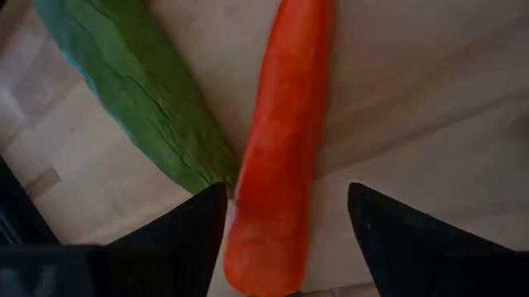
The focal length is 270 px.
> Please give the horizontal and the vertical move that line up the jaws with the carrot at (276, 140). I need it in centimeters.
1 cm left, 2 cm up
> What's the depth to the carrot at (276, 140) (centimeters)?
10 cm
